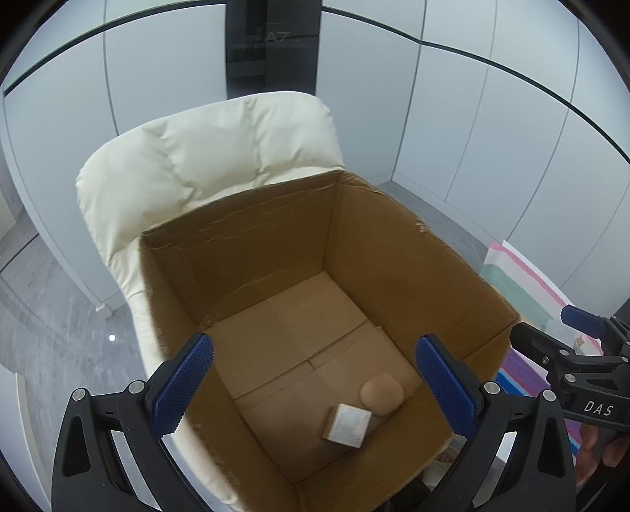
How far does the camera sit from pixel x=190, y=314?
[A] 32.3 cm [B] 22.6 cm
A
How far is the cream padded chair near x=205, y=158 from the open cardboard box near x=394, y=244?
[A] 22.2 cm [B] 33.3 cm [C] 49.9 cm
B
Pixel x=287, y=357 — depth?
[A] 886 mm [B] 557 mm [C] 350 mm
C
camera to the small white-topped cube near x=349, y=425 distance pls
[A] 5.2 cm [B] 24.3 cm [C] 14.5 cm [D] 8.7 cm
B
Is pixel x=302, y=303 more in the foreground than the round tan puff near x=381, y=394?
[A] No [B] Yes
A
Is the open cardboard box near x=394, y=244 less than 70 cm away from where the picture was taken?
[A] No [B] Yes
B
